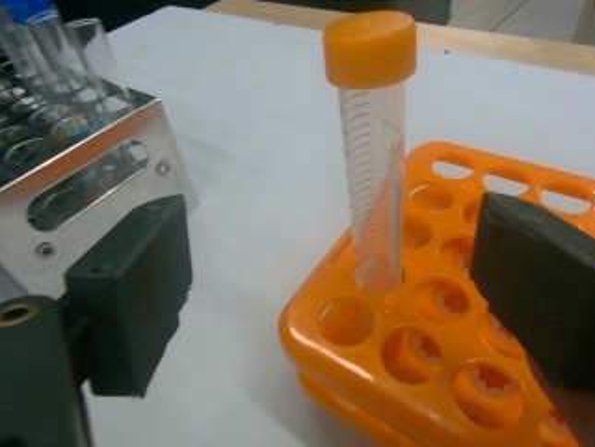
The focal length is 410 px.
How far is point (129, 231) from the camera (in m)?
0.079
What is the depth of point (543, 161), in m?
0.243
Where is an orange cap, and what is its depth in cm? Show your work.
Position in the image: (370, 38)
Endpoints: (324, 50), (415, 50)
Size in the image = 415 - 324 = 91 px
Physical size ≈ 2.0 cm
Distance from the camera = focal length × physical size / size in the image = 410 × 2.0 / 91 = 9.0 cm
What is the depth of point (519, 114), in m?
0.279
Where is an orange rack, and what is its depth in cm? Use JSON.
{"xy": [408, 358], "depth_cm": 12.4}
